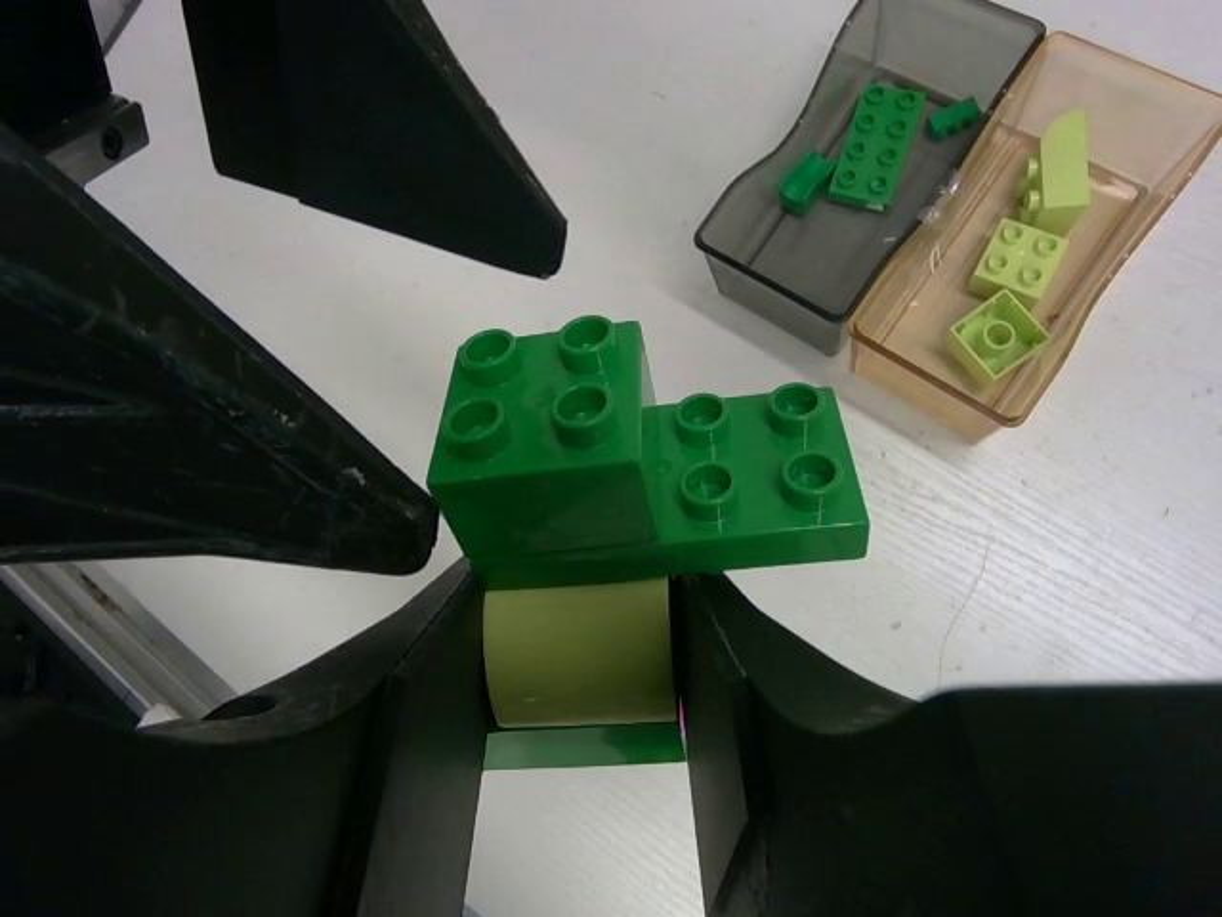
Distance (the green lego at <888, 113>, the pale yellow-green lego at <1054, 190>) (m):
0.093
